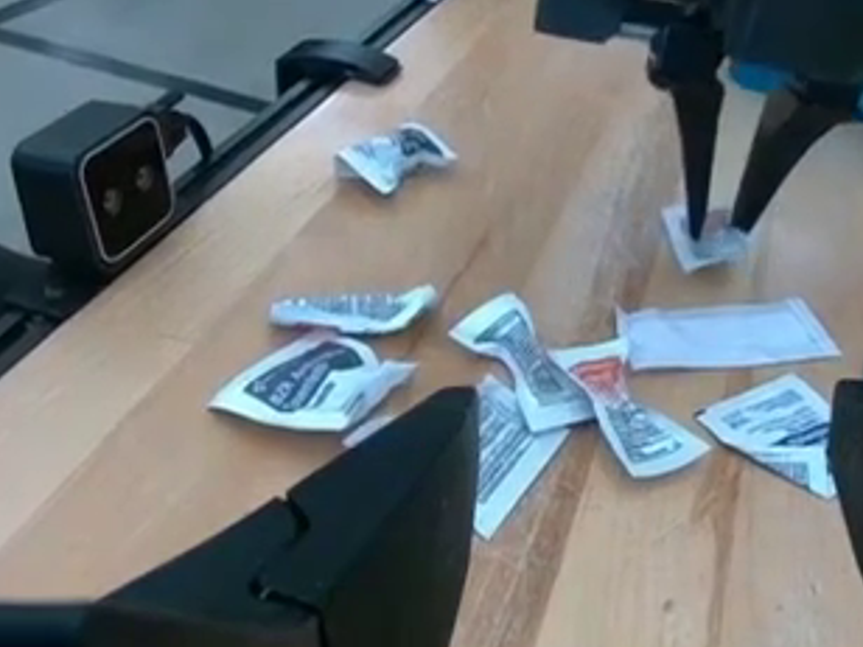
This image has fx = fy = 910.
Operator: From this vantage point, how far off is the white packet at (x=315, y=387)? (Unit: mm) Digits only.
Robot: 291
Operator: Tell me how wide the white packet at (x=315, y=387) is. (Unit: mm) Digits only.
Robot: 54
